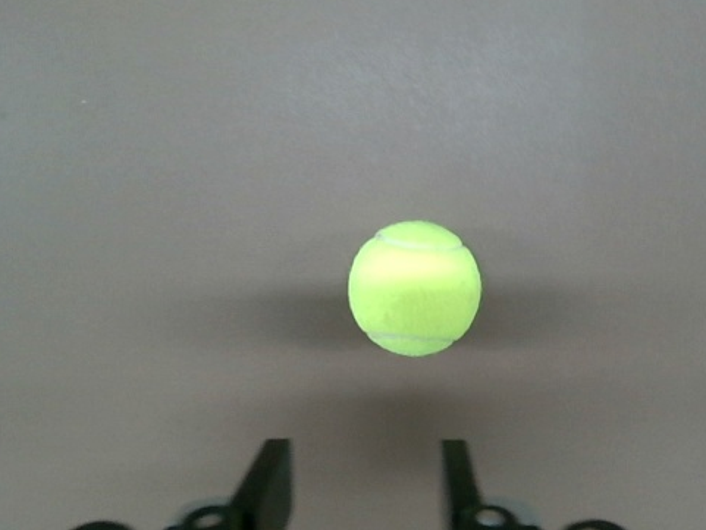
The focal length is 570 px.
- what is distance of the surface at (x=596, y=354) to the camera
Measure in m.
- 0.304 m
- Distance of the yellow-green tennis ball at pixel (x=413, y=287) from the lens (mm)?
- 261 mm
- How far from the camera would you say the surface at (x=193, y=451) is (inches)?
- 13.3 in
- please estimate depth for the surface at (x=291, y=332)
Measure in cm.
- 32.2 cm
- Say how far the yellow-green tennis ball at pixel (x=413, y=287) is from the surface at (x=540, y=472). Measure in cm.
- 14.5 cm
